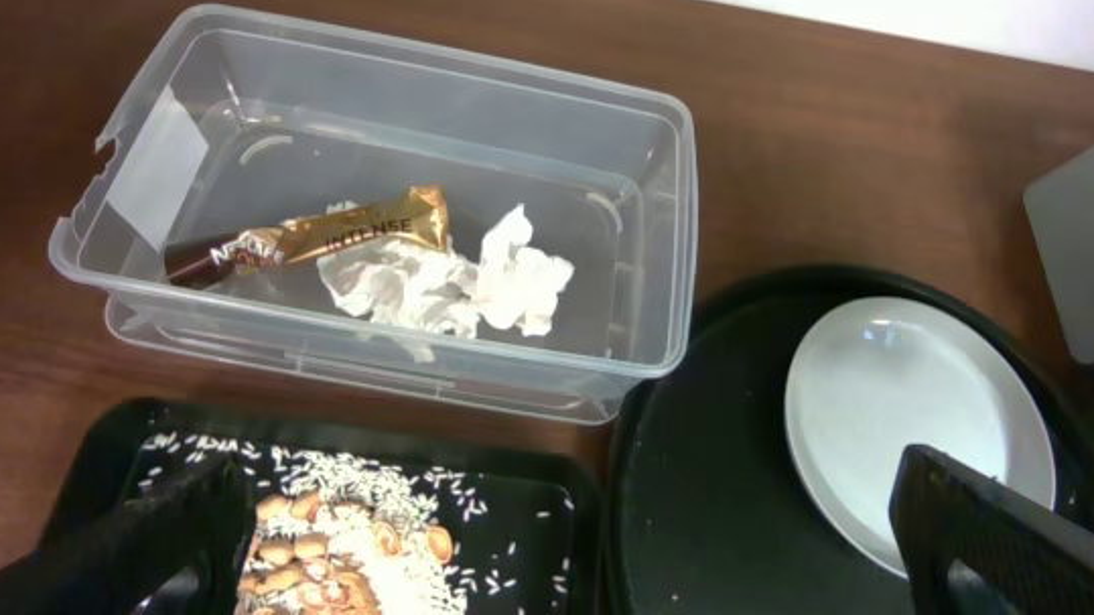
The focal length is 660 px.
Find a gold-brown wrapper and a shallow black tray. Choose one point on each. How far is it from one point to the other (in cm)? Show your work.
Gold-brown wrapper: pixel (411, 218), depth ~ 40.5 cm
Shallow black tray: pixel (524, 482), depth ~ 39.4 cm
Difference in the image plane ~ 17.3 cm
Depth difference = 40.5 - 39.4 = 1.1 cm
Distance = sqrt(difference in the image plane**2 + depth difference**2) = sqrt(17.3**2 + 1.1**2) = 17.3 cm
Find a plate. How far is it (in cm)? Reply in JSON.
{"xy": [898, 378], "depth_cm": 46.4}
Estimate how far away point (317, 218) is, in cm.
41.9
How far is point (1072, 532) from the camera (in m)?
0.068
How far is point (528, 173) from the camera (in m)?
0.494
